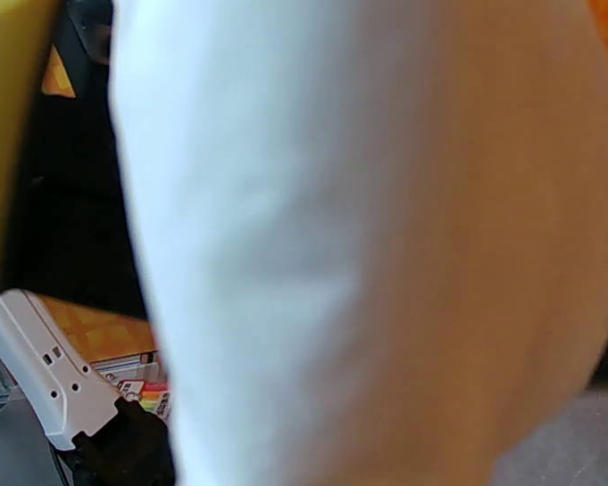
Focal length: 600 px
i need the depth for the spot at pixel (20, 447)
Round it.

Approx. 64 cm.

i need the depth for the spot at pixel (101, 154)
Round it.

Approx. 12 cm.

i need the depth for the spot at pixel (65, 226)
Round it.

Approx. 13 cm.

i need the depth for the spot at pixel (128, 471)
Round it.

Approx. 43 cm.

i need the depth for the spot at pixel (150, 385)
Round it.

Approx. 70 cm.

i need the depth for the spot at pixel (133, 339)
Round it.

Approx. 78 cm.

